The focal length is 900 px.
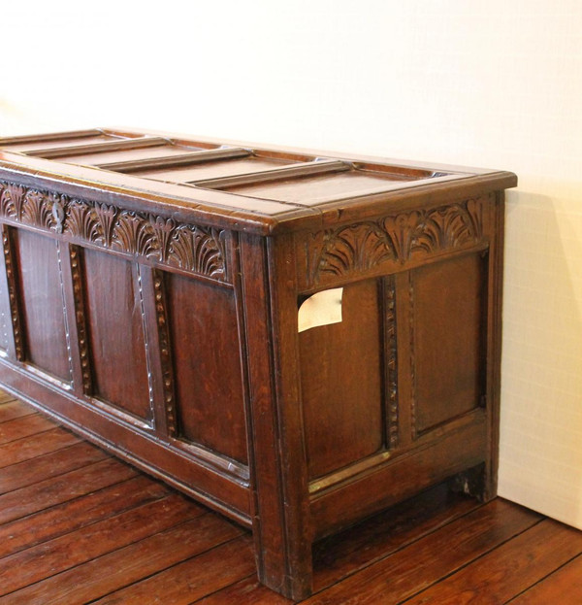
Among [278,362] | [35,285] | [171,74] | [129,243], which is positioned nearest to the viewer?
[278,362]

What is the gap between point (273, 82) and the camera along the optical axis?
3018 millimetres

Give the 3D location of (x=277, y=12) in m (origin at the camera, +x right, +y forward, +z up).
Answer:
(-0.04, 2.92, 0.94)

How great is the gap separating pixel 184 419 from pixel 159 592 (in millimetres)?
443

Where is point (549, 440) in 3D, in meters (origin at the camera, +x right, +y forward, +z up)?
(0.69, 2.40, -0.37)

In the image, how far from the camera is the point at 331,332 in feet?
6.75

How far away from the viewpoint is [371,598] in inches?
82.6

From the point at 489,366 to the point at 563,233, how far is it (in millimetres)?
408

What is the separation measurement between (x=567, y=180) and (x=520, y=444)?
29.2 inches

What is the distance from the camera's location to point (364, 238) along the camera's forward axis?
2025 mm

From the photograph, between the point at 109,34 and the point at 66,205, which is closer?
the point at 66,205

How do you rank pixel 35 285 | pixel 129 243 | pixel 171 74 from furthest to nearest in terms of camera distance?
pixel 171 74, pixel 35 285, pixel 129 243

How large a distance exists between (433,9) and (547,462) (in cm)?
126

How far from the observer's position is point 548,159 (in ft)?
7.34

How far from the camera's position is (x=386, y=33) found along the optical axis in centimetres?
256

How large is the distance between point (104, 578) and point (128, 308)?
0.70 m

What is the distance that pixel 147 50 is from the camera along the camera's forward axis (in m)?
3.52

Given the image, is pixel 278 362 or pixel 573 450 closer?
pixel 278 362

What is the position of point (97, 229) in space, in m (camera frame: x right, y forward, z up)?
(-0.52, 2.43, 0.20)

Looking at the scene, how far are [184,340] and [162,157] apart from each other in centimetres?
72

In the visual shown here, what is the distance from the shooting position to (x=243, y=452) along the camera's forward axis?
2.18m

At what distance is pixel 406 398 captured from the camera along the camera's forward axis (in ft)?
7.34

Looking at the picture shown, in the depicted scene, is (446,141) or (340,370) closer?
(340,370)
